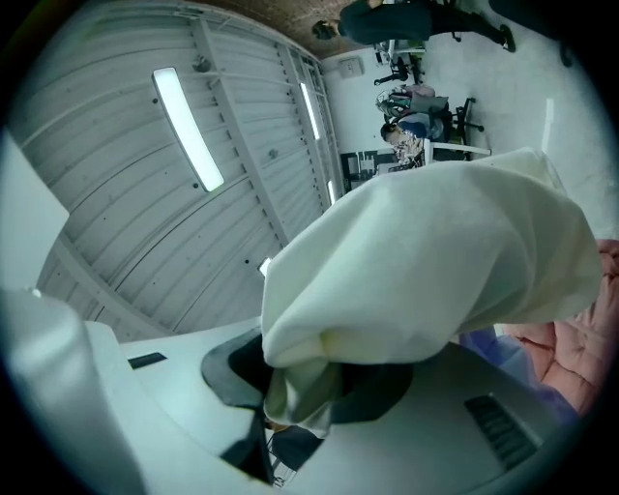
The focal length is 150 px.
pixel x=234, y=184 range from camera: 169.4 centimetres.
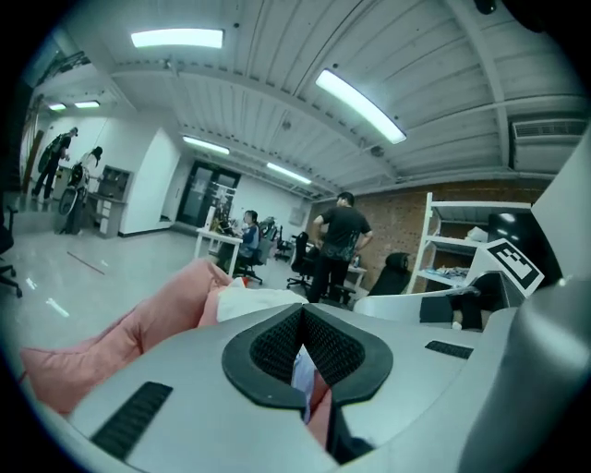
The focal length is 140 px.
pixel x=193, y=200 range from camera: 433.8 centimetres.
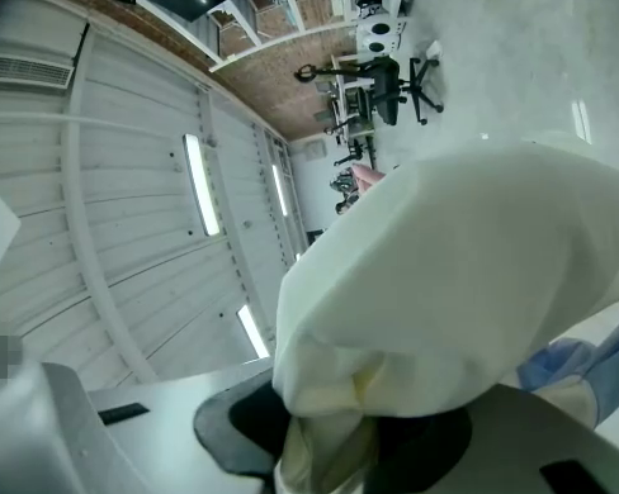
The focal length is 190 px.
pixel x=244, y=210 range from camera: 365.1 centimetres.
